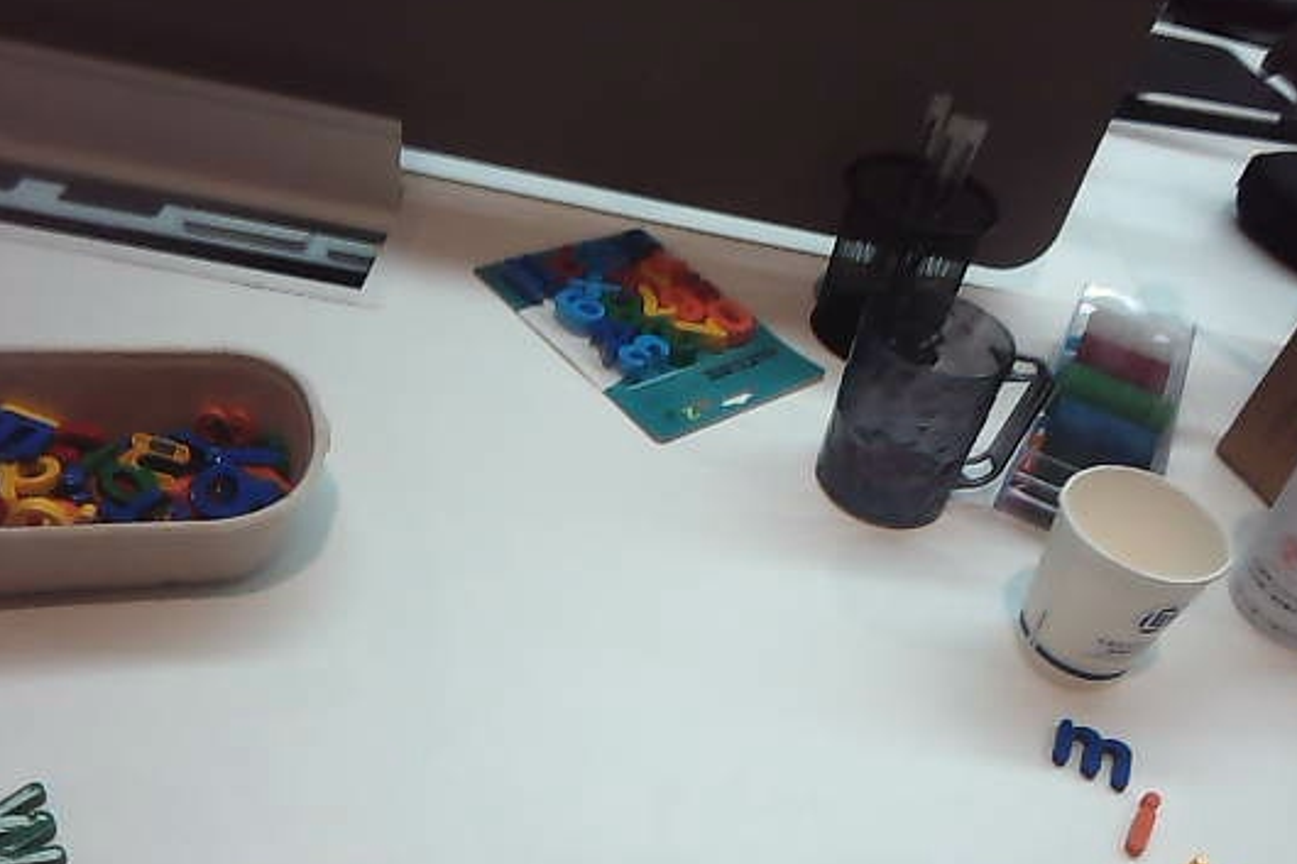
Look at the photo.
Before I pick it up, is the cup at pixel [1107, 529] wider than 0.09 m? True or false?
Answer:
false
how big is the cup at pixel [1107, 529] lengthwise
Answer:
around 0.097 m
